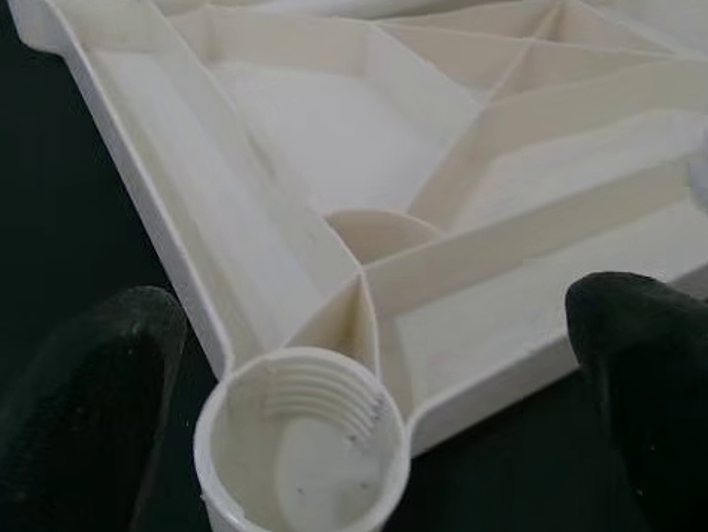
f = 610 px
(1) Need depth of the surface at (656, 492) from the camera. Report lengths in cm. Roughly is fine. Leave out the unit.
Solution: 8
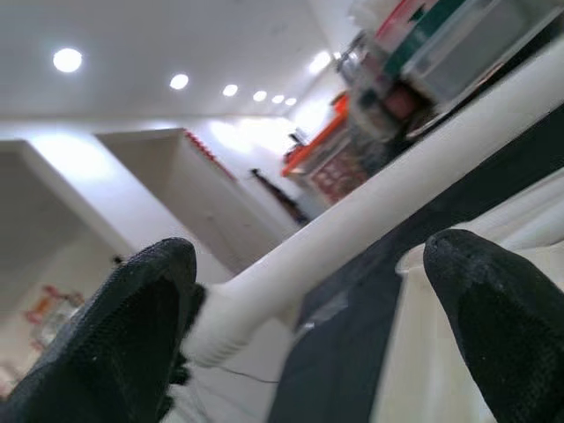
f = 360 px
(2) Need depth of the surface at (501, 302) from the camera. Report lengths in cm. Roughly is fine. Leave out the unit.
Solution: 7
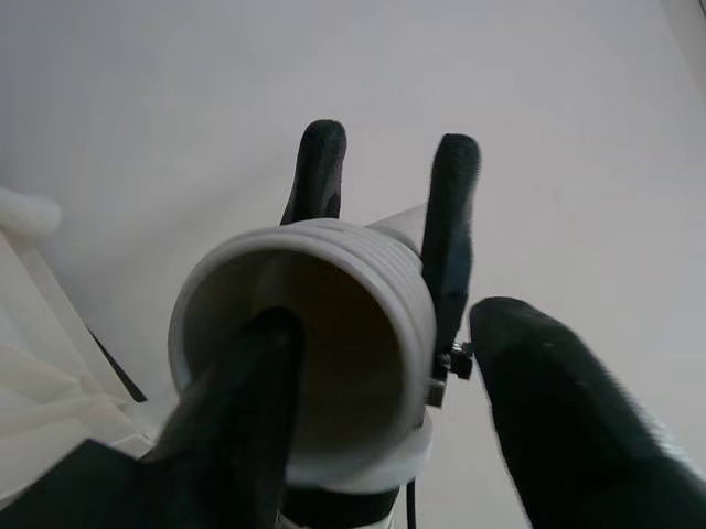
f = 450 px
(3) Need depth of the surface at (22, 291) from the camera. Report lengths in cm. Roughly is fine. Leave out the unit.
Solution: 43
